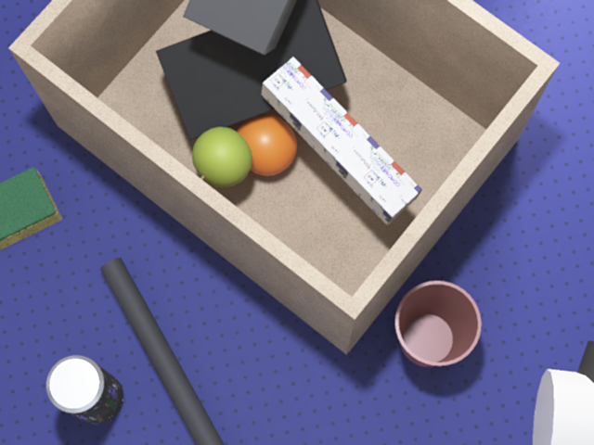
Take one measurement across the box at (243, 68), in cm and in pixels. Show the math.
Physical size ~ 17.1 cm
Edge pixels: (172, 95), (330, 37)
Size in the image = sqrt((330 - 172)**2 + (95 - 37)**2) = 168 px
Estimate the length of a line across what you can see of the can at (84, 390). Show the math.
Physical size ~ 5.0 cm
Edge pixels: (73, 414), (97, 365)
Size in the image = sqrt((97 - 73)**2 + (414 - 365)**2) = 55 px
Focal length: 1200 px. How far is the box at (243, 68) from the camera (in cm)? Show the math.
Depth = focal length * physical size / size in the image = 1200 * 17.1 / 168 = 122.1 cm
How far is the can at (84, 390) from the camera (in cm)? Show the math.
Depth = focal length * physical size / size in the image = 1200 * 5.0 / 55 = 109.1 cm
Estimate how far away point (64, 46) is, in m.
1.154
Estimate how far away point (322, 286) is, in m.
1.035
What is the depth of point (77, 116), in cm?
114.9
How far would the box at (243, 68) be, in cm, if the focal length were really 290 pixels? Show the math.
Depth = focal length * physical size / size in the image = 290 * 17.1 / 168 = 29.5 cm
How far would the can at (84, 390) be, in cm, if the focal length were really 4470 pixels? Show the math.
Depth = focal length * physical size / size in the image = 4470 * 5.0 / 55 = 406.4 cm
